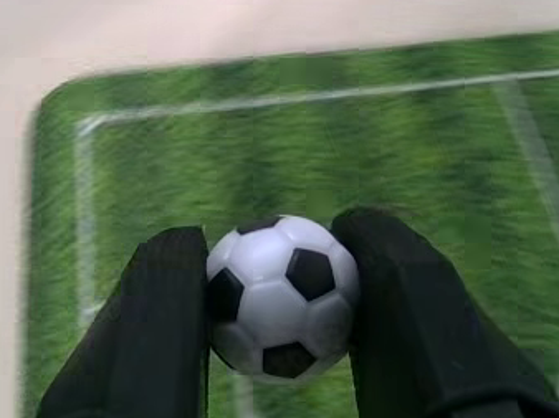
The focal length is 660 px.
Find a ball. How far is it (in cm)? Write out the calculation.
Position in the image: (283, 280)
Opposite edges: (282, 215), (282, 382)
Size in pixels = 382 − 215 = 167 px
Actual size ≈ 2.2 cm
Depth = focal length × actual size / size in pixels = 660 × 2.2 / 167 = 8.7 cm
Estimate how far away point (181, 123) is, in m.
0.162
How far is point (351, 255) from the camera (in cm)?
8.8
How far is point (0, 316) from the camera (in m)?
0.134
